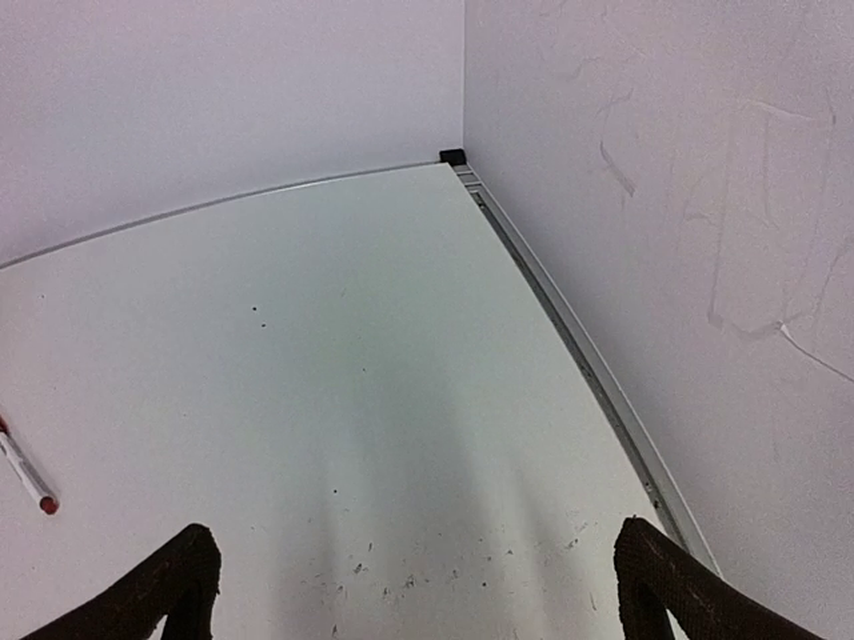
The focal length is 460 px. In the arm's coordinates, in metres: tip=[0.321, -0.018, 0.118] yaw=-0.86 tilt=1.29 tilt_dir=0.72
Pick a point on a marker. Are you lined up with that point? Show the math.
Marker: at (34, 486)
Where the gripper would land if lowered vertically: (436, 630)
Error right in the image: about -0.267 m
Error up in the image: about 0.053 m
Image right, in the arm's axes = (cos(yaw), sin(yaw)) = (cos(-0.86), sin(-0.86)) = (0.652, -0.758)
Image up, in the arm's axes = (-sin(yaw), cos(yaw)) = (0.758, 0.652)
Move = error right * image right + error up * image up = -0.267 * (0.652, -0.758) + 0.053 * (0.758, 0.652) = (-0.134, 0.237) m
Target = tip + move = (0.321, -0.018) + (-0.134, 0.237) = (0.187, 0.219) m
Length of the move = sqrt((-0.134)^2 + 0.237^2) = 0.272 m
Lined up (within 0.02 m)? 0.272 >= 0.02, so no
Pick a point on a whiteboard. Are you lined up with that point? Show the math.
Whiteboard: at (322, 372)
Where the gripper would land if lowered vertically: (436, 630)
Error right in the image: about -0.068 m
Error up in the image: about 0.157 m
Image right, in the arm's axes = (cos(yaw), sin(yaw)) = (cos(-0.86), sin(-0.86)) = (0.652, -0.758)
Image up, in the arm's axes = (-sin(yaw), cos(yaw)) = (0.758, 0.652)
Move = error right * image right + error up * image up = -0.068 * (0.652, -0.758) + 0.157 * (0.758, 0.652) = (0.075, 0.154) m
Target = tip + move = (0.321, -0.018) + (0.075, 0.154) = (0.396, 0.136) m
Length of the move = sqrt(0.075^2 + 0.154^2) = 0.171 m
Lined up (within 0.02 m)? 0.171 >= 0.02, so no
